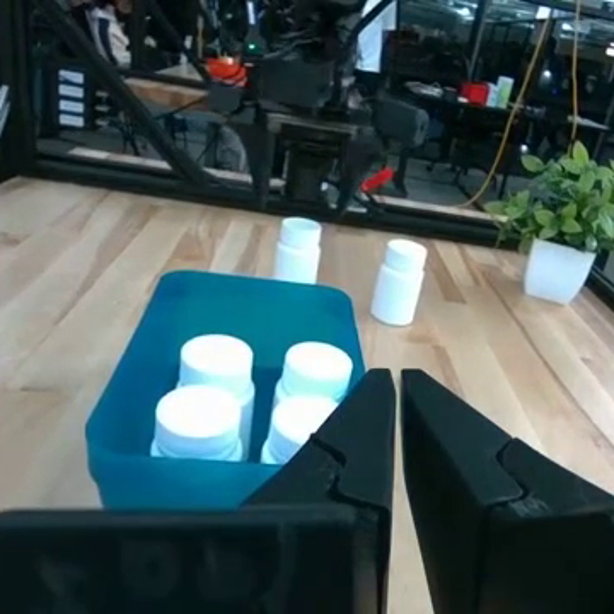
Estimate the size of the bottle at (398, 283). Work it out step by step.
Physical span ≈ 7.6 cm
Edge pixels: (389, 324), (408, 241)
Apparent span = sqrt((408 - 389)^2 + (324 - 241)^2) = 85 px
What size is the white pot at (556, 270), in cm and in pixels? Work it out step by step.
Physical span ≈ 6.0 cm
Edge pixels: (528, 266), (584, 280)
Apparent span = sqrt((584 - 528)^2 + (280 - 266)^2) = 58 px
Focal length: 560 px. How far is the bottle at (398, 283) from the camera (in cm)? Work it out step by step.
Depth = focal length * physical span / apparent span = 560 * 7.6 / 85 = 50.1 cm
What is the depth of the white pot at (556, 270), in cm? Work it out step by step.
Depth = focal length * physical span / apparent span = 560 * 6.0 / 58 = 57.9 cm
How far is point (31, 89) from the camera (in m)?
0.64
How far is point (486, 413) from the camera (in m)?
0.40
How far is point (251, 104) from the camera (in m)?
0.49
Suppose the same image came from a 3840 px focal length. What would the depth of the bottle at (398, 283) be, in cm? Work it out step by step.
Depth = focal length * physical span / apparent span = 3840 * 7.6 / 85 = 343.3 cm
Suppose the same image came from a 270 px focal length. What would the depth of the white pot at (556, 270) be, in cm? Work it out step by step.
Depth = focal length * physical span / apparent span = 270 * 6.0 / 58 = 27.9 cm
